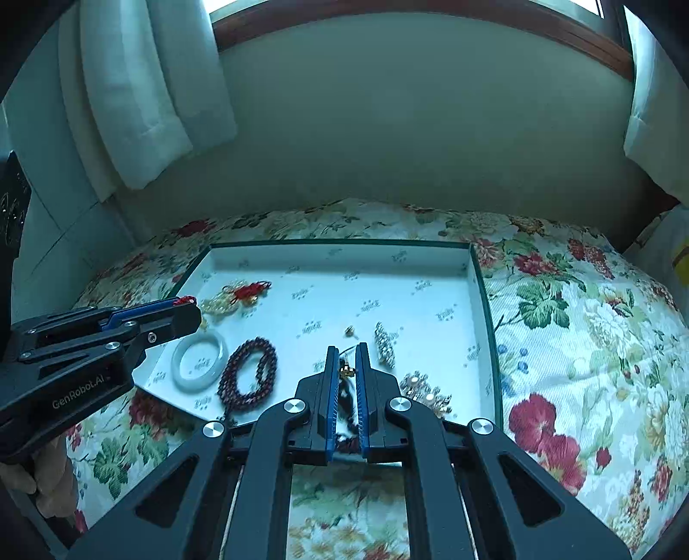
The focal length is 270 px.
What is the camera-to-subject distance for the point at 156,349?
0.234 m

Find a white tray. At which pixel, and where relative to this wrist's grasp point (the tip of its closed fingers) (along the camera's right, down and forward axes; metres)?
(345, 245), offset (-0.003, -0.083, 0.156)

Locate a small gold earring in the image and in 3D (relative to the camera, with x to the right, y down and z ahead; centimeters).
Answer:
(349, 331), at (0.2, 3.9, 23.7)

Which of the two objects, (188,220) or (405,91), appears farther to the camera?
(188,220)

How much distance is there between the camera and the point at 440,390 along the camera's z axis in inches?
7.29

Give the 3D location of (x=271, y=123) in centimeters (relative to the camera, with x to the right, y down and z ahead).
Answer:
(-13.8, -30.0, 40.0)

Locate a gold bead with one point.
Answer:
[345, 369]

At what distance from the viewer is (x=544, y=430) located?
0.140m

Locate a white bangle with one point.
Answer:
(198, 359)

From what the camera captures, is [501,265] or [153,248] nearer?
[501,265]

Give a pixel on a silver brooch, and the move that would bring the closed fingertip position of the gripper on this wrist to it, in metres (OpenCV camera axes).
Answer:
(385, 344), offset (0.031, 0.011, 0.089)

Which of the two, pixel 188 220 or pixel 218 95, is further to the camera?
pixel 188 220

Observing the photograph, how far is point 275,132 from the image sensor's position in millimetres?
411

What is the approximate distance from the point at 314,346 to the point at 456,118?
1.356 feet

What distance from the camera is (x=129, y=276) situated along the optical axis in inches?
15.26

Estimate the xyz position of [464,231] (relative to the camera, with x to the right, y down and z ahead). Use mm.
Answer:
(172, -84, 356)

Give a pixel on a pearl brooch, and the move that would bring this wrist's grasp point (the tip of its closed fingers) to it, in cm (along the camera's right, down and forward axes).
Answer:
(425,393), offset (5.5, 3.9, 4.5)

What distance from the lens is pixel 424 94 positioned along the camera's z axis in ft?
1.084

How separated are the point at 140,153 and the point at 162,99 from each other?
95mm

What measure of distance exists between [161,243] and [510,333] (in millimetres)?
647

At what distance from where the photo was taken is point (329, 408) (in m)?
0.081

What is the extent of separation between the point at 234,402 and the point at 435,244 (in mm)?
242

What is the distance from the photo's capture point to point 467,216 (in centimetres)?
38.2
